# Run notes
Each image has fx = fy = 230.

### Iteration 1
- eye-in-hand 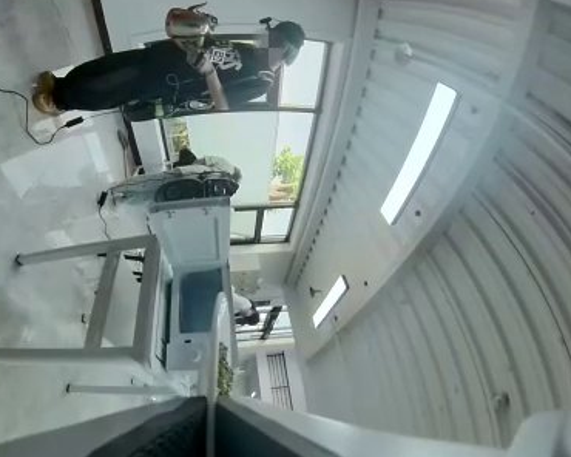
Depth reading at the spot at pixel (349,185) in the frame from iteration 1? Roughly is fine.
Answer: 2.9 m

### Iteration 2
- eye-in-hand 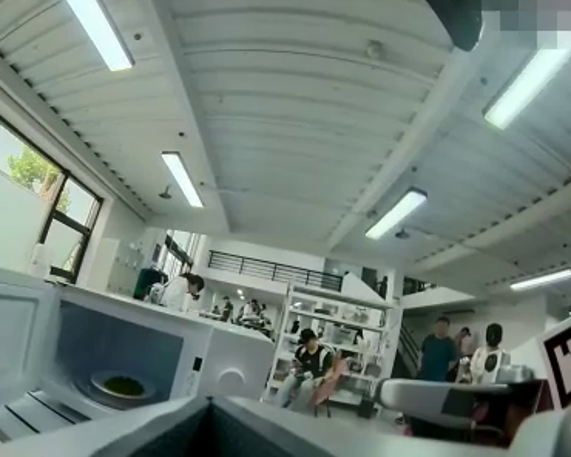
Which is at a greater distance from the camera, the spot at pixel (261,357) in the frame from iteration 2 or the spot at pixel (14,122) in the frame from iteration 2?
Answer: the spot at pixel (14,122) in the frame from iteration 2
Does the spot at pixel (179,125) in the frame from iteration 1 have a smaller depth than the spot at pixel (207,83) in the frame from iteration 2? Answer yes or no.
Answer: no
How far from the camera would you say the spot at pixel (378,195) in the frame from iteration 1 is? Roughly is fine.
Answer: 2.4 m
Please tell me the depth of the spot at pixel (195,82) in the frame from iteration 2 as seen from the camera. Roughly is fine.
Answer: 1.6 m
